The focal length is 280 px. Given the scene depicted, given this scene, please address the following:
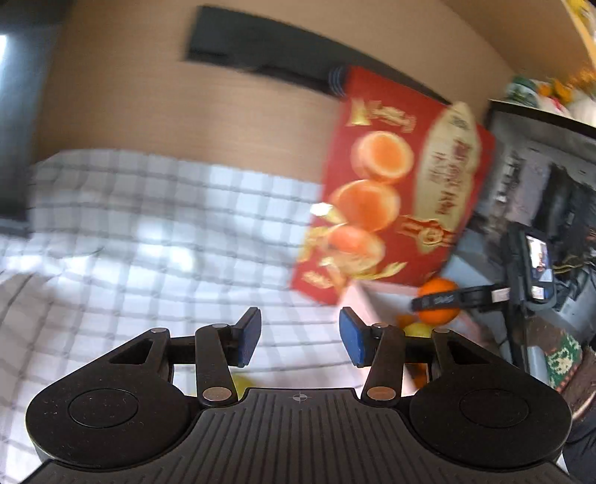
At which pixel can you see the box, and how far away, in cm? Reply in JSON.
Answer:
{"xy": [358, 298], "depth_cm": 35.4}

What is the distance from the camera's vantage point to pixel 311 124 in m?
0.392

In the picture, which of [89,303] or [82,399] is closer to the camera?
[82,399]

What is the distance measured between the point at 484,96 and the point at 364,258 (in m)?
0.462

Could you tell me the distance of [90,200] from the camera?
297 millimetres

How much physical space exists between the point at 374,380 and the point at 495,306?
265 mm

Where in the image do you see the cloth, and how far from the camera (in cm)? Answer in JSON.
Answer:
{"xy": [130, 231], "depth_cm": 31.8}

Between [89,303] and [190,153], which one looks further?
[190,153]

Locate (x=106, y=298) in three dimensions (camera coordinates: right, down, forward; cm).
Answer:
(-24.0, 6.5, 28.3)

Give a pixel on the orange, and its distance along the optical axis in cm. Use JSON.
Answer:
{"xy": [439, 317], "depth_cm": 31.5}

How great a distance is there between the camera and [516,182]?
13.87 inches

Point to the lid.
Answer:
(525, 82)

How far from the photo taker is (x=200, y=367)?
2.81 inches

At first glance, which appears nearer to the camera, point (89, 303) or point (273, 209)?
point (89, 303)

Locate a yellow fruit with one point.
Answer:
[417, 330]

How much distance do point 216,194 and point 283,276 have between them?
0.531ft

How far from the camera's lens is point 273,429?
0.156ft

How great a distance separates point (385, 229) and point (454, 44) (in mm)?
413

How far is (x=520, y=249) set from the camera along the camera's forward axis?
21.1 cm

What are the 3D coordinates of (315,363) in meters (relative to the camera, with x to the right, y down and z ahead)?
(0.020, 0.140, 0.313)

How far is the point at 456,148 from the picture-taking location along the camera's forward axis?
0.355 m

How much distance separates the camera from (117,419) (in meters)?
0.044
